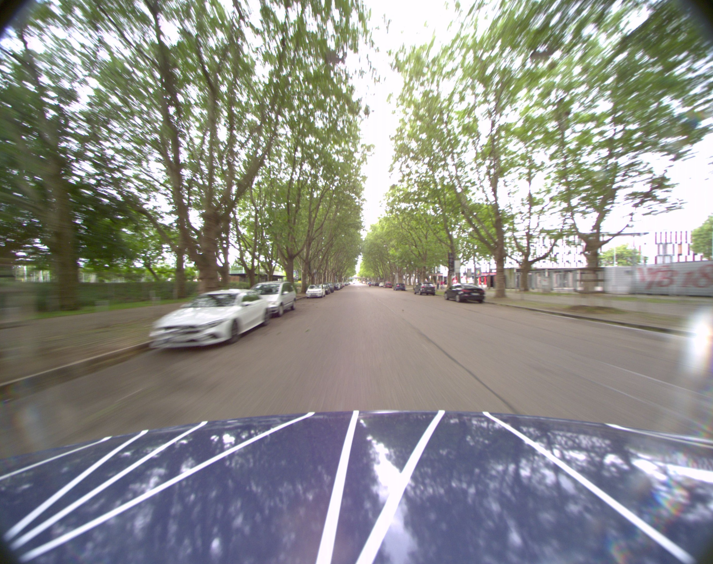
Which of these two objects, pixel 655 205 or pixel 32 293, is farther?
pixel 655 205

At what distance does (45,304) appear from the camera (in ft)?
40.3

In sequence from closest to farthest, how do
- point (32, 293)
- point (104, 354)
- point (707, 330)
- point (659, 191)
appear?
1. point (104, 354)
2. point (707, 330)
3. point (32, 293)
4. point (659, 191)

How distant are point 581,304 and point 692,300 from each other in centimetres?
691

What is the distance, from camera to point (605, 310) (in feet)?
40.1

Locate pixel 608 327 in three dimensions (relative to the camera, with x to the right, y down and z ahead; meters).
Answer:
(8.95, 1.62, 8.95)

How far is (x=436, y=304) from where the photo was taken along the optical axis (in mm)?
17163

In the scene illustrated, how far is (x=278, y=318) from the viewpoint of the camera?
1181cm

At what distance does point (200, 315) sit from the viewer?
22.2 ft

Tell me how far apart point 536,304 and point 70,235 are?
2564 cm

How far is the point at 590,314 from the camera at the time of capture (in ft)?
37.4

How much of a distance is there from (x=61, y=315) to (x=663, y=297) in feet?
118

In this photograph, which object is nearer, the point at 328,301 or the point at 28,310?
the point at 28,310

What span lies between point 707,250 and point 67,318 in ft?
318

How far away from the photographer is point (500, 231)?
1977cm

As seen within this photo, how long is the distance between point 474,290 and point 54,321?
2145 cm

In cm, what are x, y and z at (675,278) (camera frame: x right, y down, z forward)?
(2428, -29, 1926)

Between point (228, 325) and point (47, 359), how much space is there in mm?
3544

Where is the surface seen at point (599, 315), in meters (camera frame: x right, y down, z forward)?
(10.65, 1.49, 11.08)

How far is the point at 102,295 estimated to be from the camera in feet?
49.6

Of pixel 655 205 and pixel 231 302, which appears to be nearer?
pixel 231 302

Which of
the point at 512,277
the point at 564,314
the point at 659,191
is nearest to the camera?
the point at 564,314

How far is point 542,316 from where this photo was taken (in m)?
11.8
